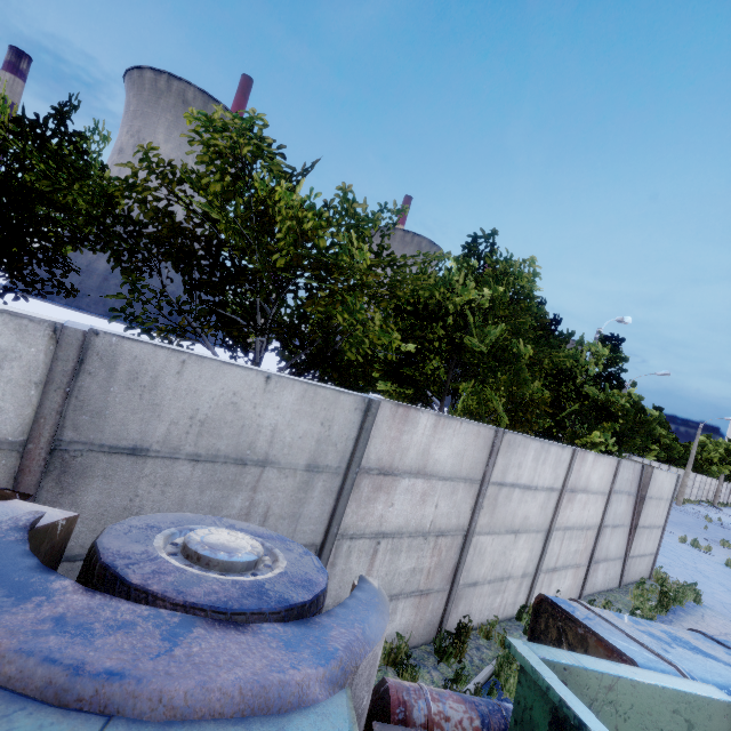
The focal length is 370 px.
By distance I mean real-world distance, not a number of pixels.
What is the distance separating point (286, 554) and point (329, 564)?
2.67 metres

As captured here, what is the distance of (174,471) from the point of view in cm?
330

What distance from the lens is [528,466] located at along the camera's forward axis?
6824 millimetres

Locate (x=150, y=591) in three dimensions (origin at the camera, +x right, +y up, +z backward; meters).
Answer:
(-0.89, -0.93, -1.51)

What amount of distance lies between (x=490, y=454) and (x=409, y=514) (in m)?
1.83

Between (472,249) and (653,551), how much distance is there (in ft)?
39.6

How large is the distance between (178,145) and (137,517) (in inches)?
3257

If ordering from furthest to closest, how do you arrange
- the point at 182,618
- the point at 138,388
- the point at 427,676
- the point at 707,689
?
the point at 427,676, the point at 138,388, the point at 707,689, the point at 182,618

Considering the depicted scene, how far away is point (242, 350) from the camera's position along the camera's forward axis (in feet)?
20.5

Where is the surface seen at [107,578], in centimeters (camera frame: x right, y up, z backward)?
(-110, -91, -156)

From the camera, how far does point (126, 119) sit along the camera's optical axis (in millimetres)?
66688

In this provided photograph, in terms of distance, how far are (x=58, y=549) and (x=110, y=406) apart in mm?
1389

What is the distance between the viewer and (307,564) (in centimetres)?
223

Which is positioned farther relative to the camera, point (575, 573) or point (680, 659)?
point (575, 573)

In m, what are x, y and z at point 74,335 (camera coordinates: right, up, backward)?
(-2.08, 0.22, -2.62)

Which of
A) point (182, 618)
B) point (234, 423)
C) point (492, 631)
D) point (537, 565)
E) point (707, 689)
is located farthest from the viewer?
point (537, 565)

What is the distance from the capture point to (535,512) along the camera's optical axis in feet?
23.9

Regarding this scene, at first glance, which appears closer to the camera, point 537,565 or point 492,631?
point 492,631

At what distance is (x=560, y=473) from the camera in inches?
299

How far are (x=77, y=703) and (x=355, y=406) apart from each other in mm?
3502

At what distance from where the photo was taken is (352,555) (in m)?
4.81

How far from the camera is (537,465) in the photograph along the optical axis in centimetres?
700

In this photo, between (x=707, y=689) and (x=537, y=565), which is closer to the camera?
(x=707, y=689)
